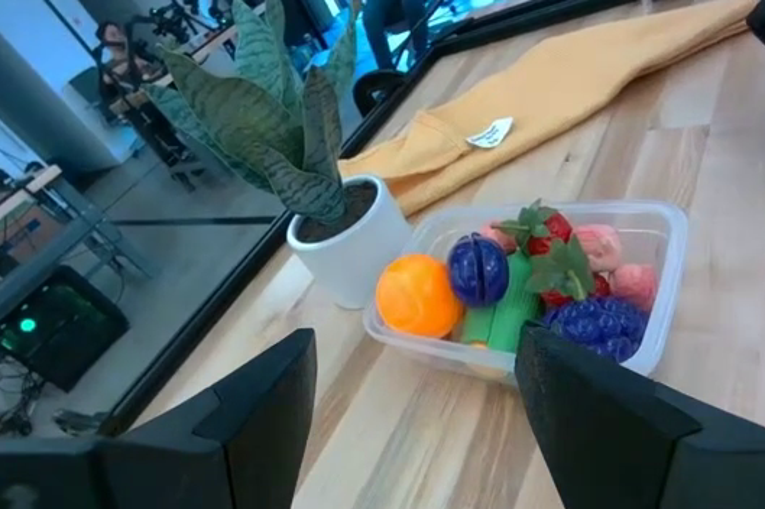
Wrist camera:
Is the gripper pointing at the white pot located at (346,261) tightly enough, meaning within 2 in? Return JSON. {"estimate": false}
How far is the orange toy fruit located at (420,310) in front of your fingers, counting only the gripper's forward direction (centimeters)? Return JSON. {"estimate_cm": 15.5}
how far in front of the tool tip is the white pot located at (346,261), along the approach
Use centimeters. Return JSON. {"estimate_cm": 25.2}
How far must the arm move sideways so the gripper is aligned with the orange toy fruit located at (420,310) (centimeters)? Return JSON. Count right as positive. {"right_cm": 1.9}
